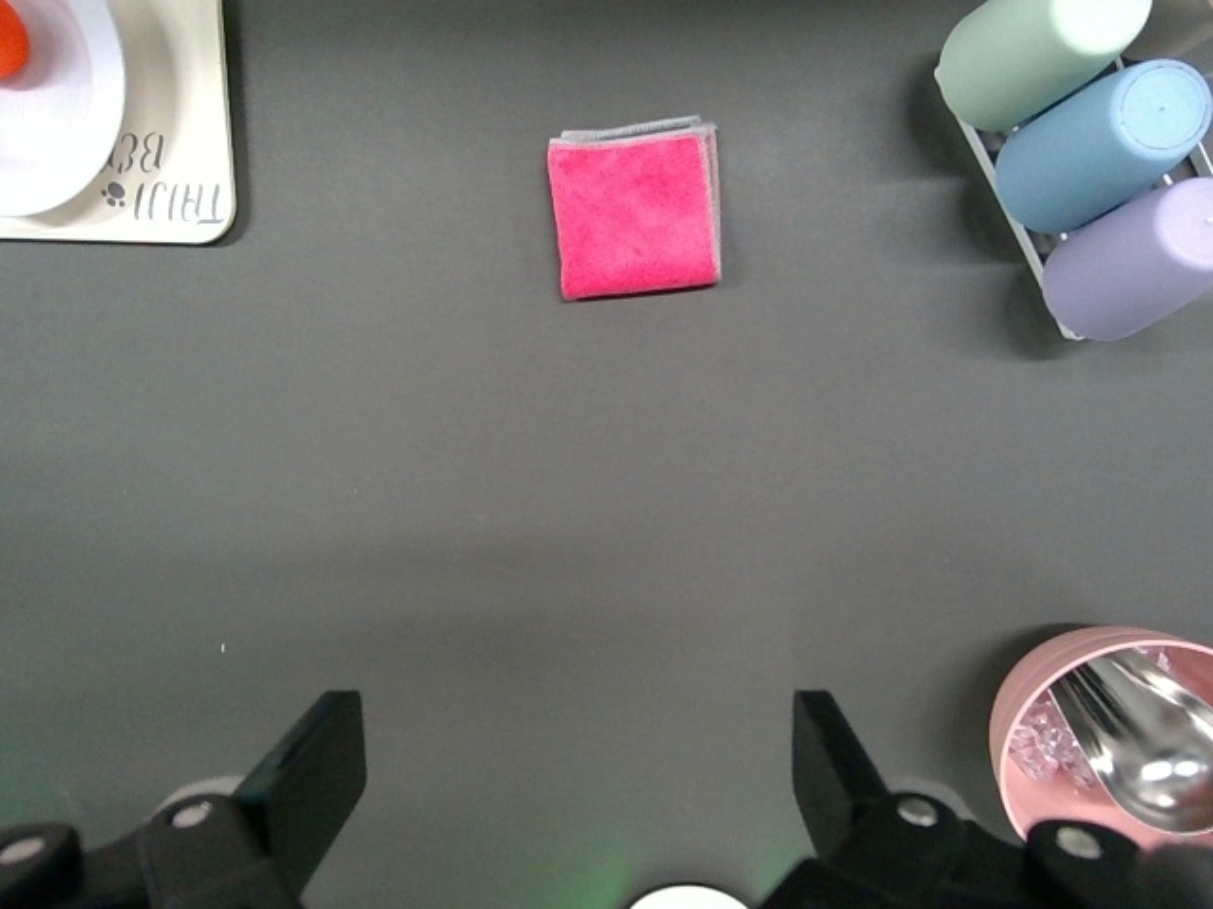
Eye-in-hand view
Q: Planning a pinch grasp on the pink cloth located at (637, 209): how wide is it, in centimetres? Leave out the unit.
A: 12.4
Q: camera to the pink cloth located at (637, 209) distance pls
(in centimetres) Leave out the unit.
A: 54.3
